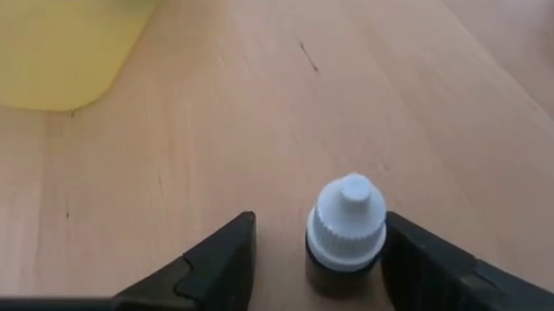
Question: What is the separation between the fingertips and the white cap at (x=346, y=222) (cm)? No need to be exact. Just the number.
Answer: 4

